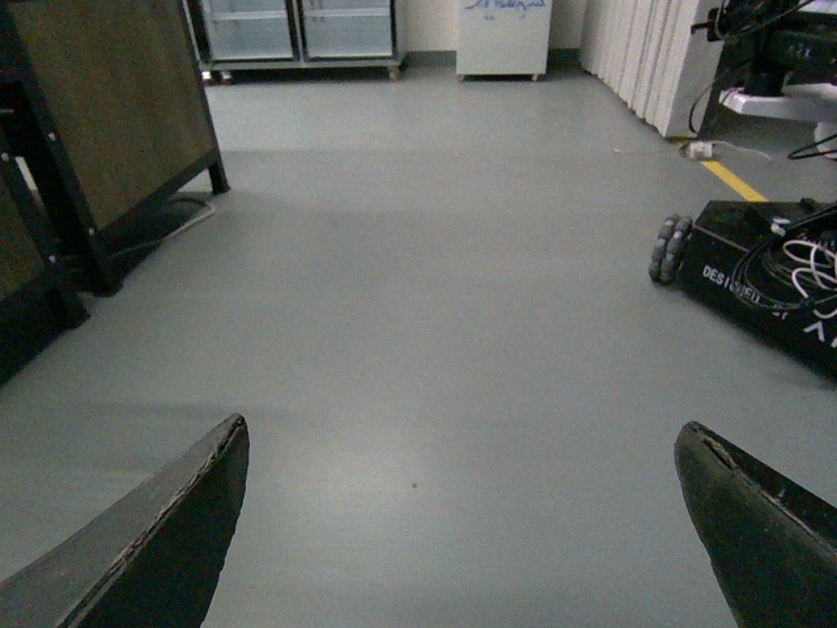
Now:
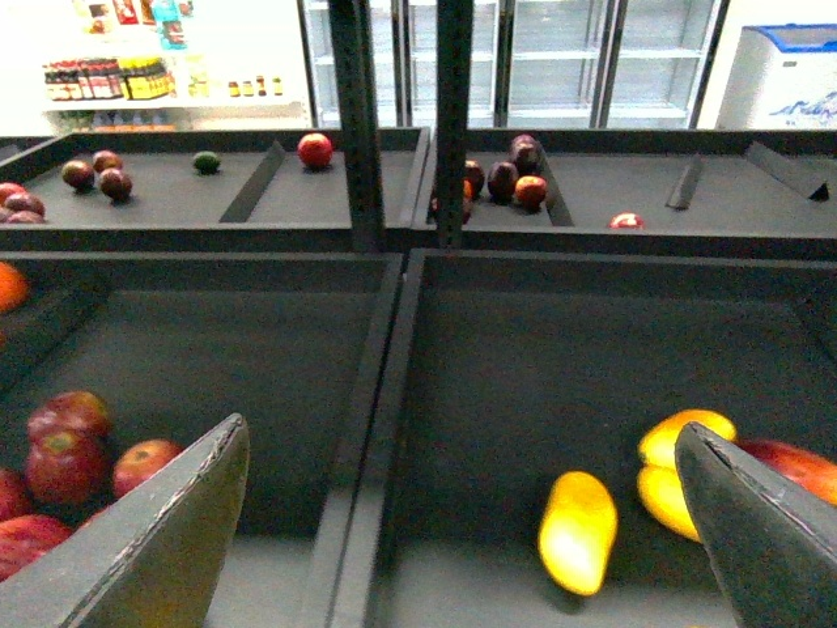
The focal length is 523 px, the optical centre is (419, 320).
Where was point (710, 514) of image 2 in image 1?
on the gripper
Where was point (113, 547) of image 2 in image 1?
on the gripper
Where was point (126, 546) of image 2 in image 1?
on the gripper
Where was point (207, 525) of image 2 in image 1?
on the gripper
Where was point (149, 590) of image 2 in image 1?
on the gripper
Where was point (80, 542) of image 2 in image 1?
on the gripper
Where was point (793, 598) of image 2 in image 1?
on the gripper
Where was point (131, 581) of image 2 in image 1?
on the gripper
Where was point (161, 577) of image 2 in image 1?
on the gripper
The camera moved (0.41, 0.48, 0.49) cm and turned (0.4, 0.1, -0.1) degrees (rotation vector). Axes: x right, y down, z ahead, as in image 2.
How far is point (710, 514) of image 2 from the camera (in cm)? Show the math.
Same point in image 1: it moves with the camera, so can't triangulate
Estimated depth ≈ 8.9 cm
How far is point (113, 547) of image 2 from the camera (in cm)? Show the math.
Same point in image 1: it moves with the camera, so can't triangulate
Estimated depth ≈ 6.5 cm
